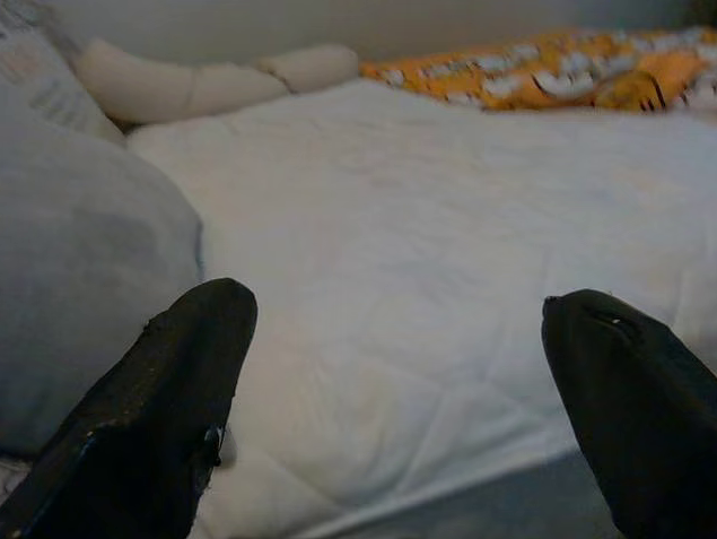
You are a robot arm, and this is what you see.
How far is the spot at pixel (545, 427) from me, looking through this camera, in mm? 393
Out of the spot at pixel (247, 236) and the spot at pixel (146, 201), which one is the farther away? spot at pixel (247, 236)
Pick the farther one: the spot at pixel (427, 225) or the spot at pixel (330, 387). spot at pixel (427, 225)
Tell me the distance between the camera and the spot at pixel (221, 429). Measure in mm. 84
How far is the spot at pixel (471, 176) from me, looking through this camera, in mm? 720
